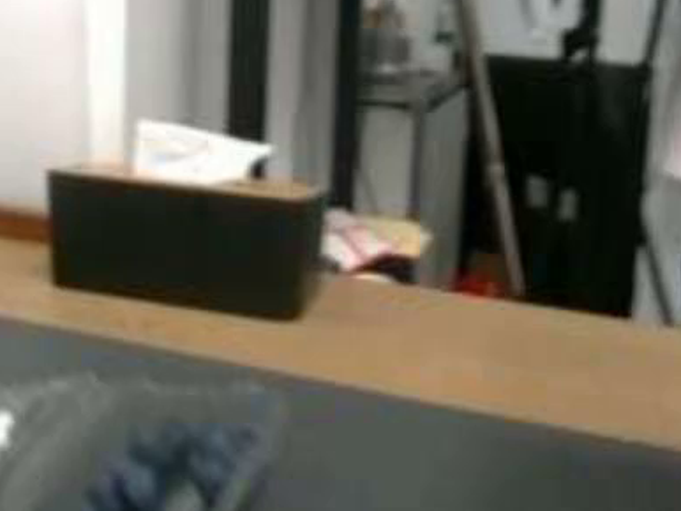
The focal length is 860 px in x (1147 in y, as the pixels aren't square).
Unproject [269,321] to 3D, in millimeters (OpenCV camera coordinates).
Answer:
(-60, 41, 702)

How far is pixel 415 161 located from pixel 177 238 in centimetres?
129.4

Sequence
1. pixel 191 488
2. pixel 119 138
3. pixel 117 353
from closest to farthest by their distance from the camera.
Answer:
pixel 191 488, pixel 117 353, pixel 119 138

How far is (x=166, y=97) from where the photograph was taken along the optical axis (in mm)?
956

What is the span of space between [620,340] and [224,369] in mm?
341

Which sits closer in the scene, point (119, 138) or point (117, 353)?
point (117, 353)

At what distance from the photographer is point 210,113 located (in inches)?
41.84

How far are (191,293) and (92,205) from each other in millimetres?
102

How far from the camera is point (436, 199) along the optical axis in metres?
2.337

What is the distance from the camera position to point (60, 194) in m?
0.715

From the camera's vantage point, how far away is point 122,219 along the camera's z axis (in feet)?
2.326

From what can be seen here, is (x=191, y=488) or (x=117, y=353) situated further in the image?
(x=117, y=353)

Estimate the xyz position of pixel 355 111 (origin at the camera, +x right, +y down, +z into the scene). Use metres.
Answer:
(0.023, -0.187, 1.491)

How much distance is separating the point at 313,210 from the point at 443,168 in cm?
169.2

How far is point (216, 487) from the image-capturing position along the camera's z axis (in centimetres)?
43.4

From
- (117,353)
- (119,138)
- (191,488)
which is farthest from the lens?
(119,138)

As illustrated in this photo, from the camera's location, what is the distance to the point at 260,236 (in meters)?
0.692

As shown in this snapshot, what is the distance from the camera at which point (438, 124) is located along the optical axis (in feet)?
7.320

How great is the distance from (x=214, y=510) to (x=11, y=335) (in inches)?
10.49

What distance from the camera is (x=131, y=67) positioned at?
87.7 centimetres

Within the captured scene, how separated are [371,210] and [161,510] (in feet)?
5.074

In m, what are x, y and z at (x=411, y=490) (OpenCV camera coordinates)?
(0.037, 0.095, 0.468)
